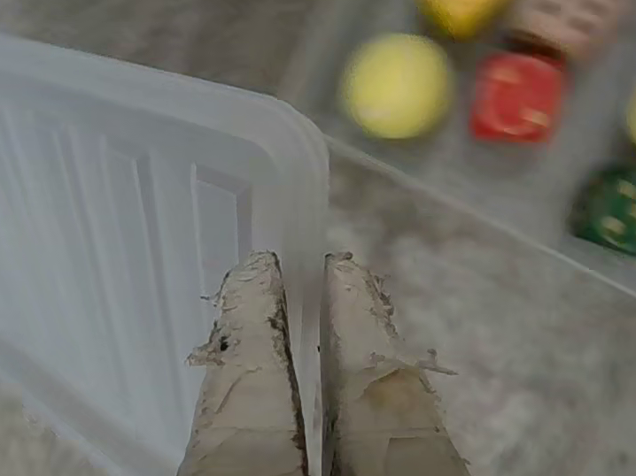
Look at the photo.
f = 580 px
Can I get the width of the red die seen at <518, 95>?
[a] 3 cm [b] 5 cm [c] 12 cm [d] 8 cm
b
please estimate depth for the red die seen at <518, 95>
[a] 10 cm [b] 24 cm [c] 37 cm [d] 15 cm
c
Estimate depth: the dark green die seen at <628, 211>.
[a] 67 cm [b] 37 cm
b
